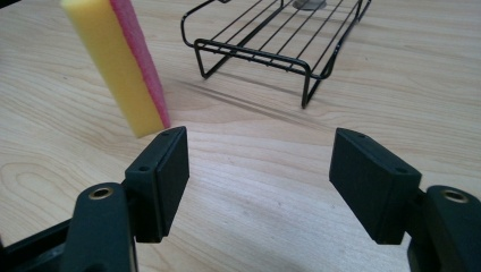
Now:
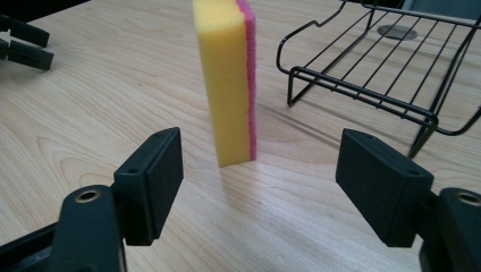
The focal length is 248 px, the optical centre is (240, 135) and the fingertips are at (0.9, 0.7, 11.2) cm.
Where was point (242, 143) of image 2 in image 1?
[150, 112]
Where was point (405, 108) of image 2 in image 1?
[291, 62]
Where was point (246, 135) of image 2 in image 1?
[151, 104]
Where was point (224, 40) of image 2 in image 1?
[92, 12]
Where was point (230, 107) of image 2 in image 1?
[123, 77]
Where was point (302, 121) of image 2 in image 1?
[215, 90]
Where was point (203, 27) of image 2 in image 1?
[67, 2]
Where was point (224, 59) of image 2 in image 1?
[99, 31]
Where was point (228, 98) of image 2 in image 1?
[118, 69]
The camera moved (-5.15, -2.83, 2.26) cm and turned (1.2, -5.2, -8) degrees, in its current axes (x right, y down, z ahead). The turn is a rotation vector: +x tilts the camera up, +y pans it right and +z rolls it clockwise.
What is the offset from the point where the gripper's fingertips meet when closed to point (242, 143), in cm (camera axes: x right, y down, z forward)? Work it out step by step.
In image 1: (150, 112)
Lens distortion: small
Without the rotation = (150, 112) rotated by (-1.2, 5.2, 8) degrees = (178, 107)
Shift in x = 178 − 242 = -64 px
Pixels from centre = 178 − 240 = -62 px
Depth = (focal length × move right − pixels from centre × move ahead) / shift = (248 × (-5.15) − (-62) × 2.26) / (-64) = (-1277.2 − (-140.12)) / (-64) = -1137.08 / (-64) = 17.8 cm
Right of the camera = (x − centre x) × depth / focal length = (242 − 240) × 17.8 / 248 = 0.1 cm
Down from the camera = (y − centre y) × depth / focal length = (143 − 135) × 17.8 / 248 = 0.6 cm
From the fingertips = (right, down, depth) − fingertips = (0.1, 0.6, 17.8) − (0.9, 0.7, 11.2) = (-0.8, -0.1, 6.6) cm
Is that point where the fingertips would close? no
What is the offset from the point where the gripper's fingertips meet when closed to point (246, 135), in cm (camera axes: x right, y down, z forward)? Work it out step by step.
In image 1: (151, 104)
Lens distortion: small
Without the rotation = (151, 104) rotated by (-1.2, 5.2, 8) degrees = (180, 100)
Shift in x = 180 − 246 = -66 px
Pixels from centre = 180 − 240 = -60 px
Depth = (focal length × move right − pixels from centre × move ahead) / shift = (248 × (-5.15) − (-60) × 2.26) / (-66) = (-1277.2 − (-135.6)) / (-66) = -1141.6 / (-66) = 17.3 cm
Right of the camera = (x − centre x) × depth / focal length = (246 − 240) × 17.3 / 248 = 0.4 cm
Down from the camera = (y − centre y) × depth / focal length = (135 − 135) × 17.3 / 248 = 0.0 cm
From the fingertips = (right, down, depth) − fingertips = (0.4, 0.0, 17.3) − (0.9, 0.7, 11.2) = (-0.5, -0.7, 6.1) cm
Is that point where the fingertips would close? no
